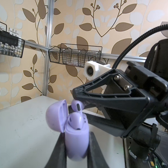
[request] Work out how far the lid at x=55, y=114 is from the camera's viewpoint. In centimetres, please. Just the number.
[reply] 7.4
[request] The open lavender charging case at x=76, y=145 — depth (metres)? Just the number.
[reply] 0.069
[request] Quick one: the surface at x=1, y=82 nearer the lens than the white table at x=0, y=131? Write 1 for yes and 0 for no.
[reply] 0
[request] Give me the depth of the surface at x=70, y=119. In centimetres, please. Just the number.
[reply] 7.8
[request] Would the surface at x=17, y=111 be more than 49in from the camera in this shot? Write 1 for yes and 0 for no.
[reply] 0
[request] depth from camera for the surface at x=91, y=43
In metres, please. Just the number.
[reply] 0.731
